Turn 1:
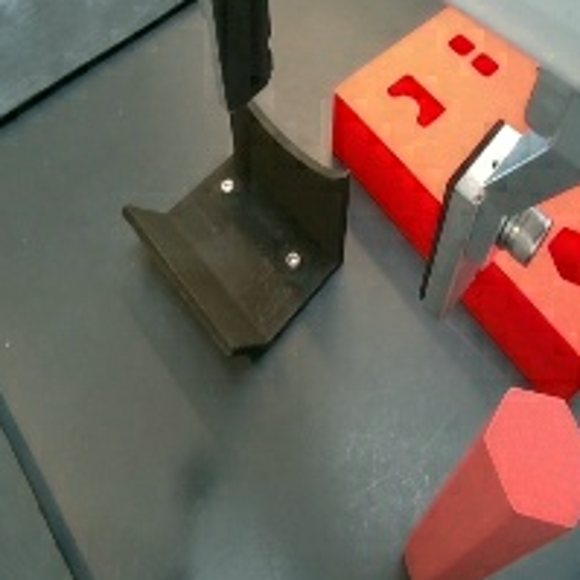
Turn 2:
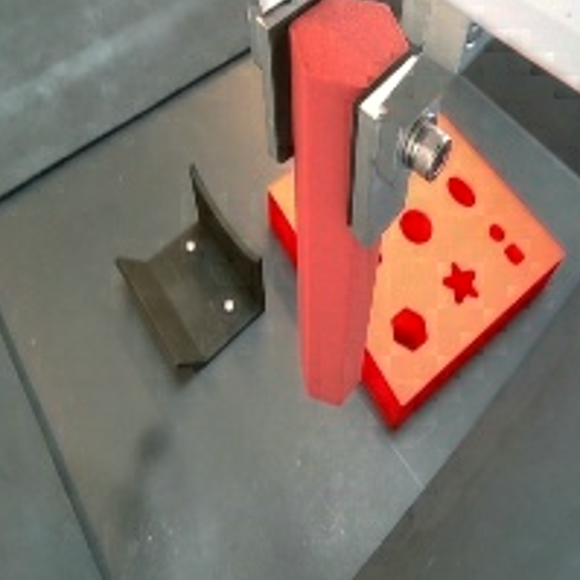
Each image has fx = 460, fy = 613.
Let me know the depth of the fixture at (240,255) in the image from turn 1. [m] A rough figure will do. Approximately 0.34 m
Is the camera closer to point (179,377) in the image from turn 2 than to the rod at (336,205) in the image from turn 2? Nope
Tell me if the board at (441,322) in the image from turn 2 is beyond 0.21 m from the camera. Yep
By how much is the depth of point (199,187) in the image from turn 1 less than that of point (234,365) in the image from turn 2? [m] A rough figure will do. 0.10 m
